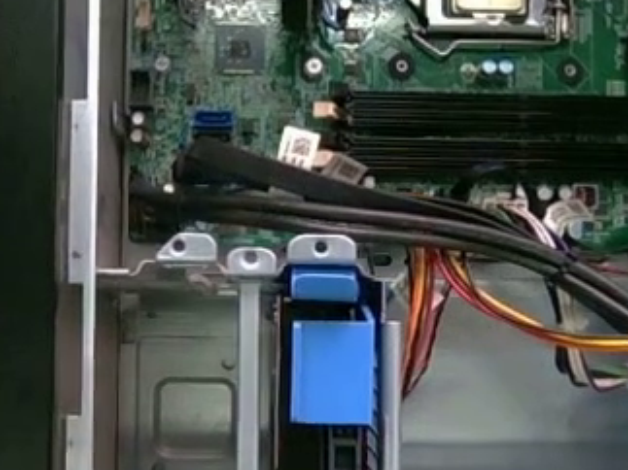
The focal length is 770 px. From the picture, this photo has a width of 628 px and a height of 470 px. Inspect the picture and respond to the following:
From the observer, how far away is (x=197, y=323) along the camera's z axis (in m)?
0.345

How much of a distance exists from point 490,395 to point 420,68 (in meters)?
0.150

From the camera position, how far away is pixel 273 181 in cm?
27.0

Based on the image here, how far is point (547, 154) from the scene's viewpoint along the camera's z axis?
1.123 feet

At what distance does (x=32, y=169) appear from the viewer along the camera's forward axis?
17.8cm

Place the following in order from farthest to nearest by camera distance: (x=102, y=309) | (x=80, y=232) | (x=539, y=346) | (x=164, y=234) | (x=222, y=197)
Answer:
(x=539, y=346), (x=164, y=234), (x=102, y=309), (x=222, y=197), (x=80, y=232)

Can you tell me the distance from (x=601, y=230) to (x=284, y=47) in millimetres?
161

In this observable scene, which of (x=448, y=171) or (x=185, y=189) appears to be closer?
(x=185, y=189)

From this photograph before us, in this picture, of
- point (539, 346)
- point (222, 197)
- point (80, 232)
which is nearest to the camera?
point (80, 232)

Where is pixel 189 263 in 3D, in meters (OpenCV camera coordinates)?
(-0.032, 0.007, 0.197)

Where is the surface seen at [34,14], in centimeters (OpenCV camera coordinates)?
(-6.6, -5.2, 18.3)

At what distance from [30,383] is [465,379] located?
226 mm

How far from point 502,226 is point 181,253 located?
0.447 feet

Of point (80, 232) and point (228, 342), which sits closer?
point (80, 232)

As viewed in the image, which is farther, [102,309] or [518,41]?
[518,41]

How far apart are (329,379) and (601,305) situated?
12.7 centimetres

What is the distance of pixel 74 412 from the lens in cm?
18.1

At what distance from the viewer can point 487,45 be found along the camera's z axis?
352 millimetres

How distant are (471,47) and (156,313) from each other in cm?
18.4

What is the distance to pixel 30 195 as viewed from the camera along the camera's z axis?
17.8 cm

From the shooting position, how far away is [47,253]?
17.6 cm

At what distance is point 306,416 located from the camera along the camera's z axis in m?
0.191

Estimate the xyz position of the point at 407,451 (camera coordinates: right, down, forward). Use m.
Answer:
(0.042, 0.099, 0.344)
